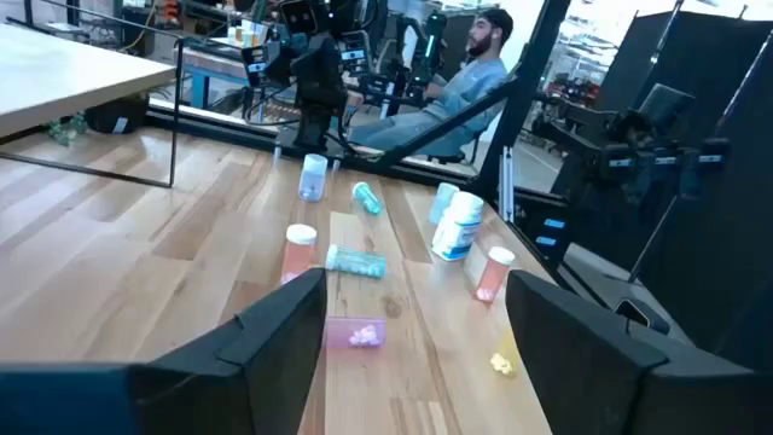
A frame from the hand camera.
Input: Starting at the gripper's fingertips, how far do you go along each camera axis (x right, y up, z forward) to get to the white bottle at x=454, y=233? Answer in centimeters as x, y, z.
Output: [7.4, 0.3, 39.1]
